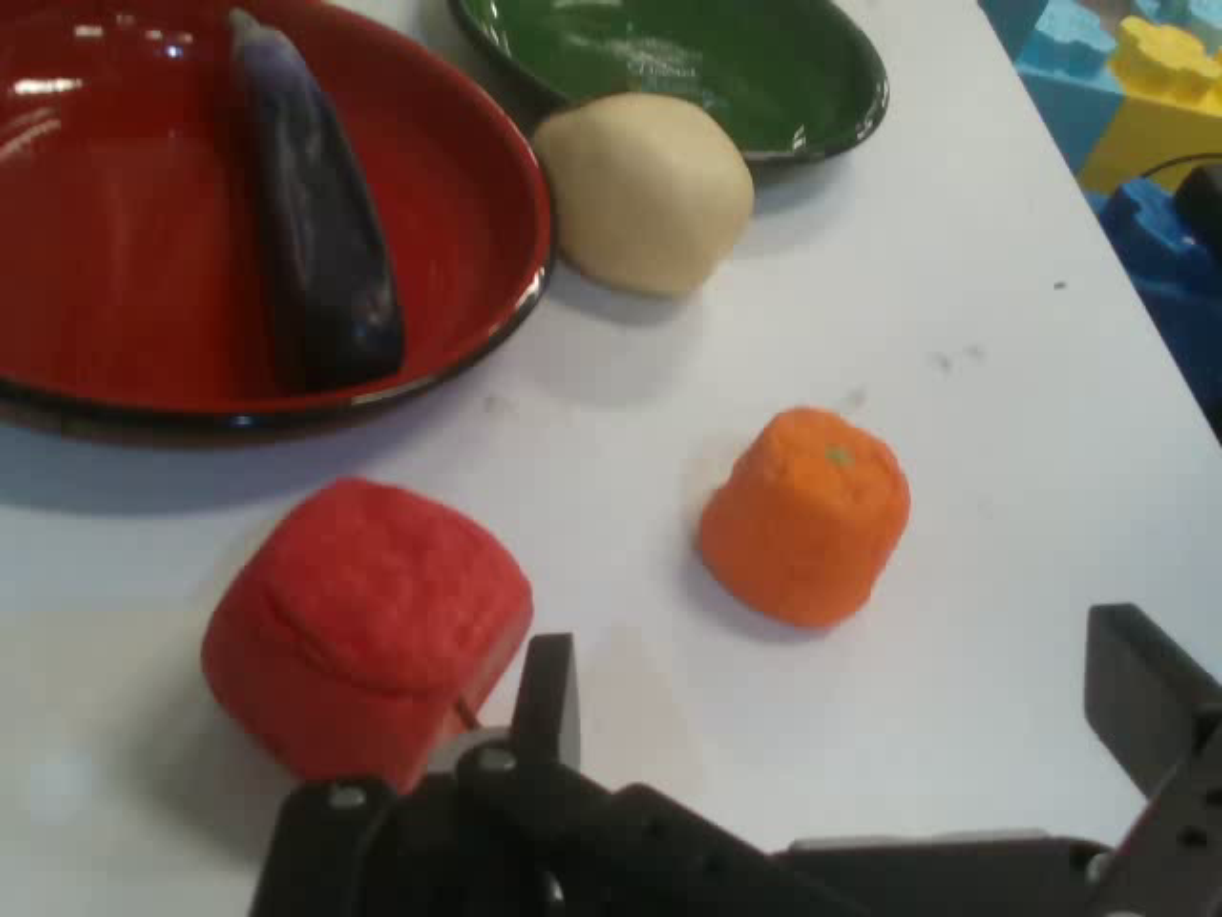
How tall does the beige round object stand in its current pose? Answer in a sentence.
I'd say 6.3 cm.
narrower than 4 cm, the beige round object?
No.
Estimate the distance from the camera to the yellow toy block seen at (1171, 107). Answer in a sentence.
Its depth is about 140.6 cm.
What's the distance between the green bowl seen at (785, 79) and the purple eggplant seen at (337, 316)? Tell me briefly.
Approximately 34.3 cm.
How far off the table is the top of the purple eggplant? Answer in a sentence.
Its top is 4.2 cm up.
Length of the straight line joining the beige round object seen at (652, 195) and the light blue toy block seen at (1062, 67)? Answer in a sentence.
It comes to 114.6 cm.
